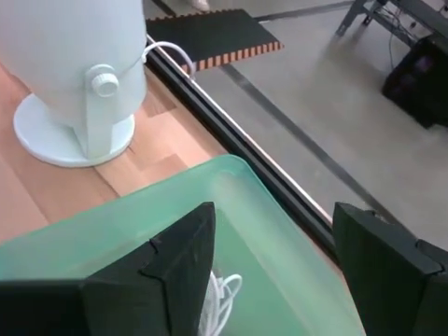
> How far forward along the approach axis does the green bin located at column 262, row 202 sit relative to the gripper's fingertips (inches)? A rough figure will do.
About 6in
